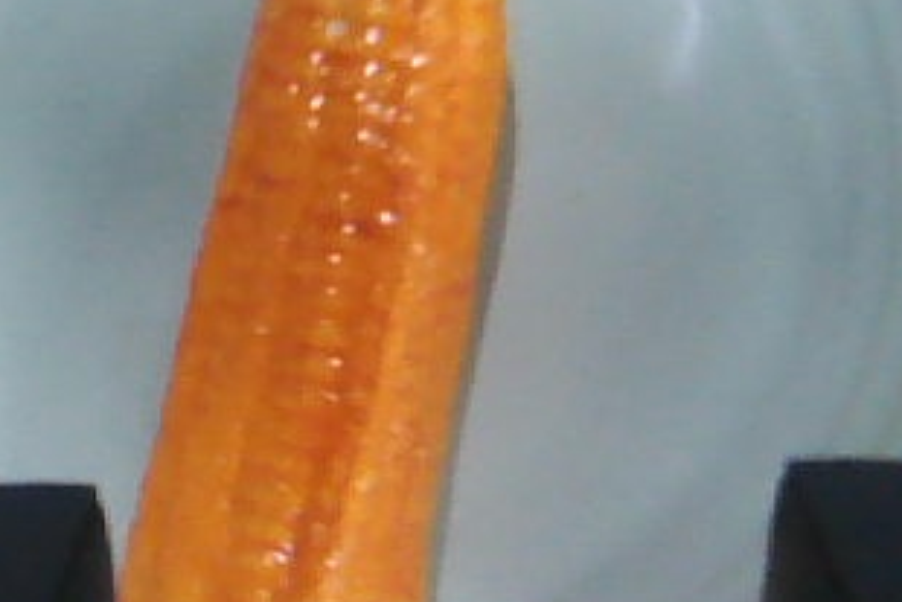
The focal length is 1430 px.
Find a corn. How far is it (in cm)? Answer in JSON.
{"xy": [330, 367], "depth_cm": 18.9}
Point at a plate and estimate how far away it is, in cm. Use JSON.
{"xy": [734, 106], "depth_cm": 21.9}
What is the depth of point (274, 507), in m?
0.19
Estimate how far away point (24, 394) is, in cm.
23.4
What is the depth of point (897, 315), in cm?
20.9
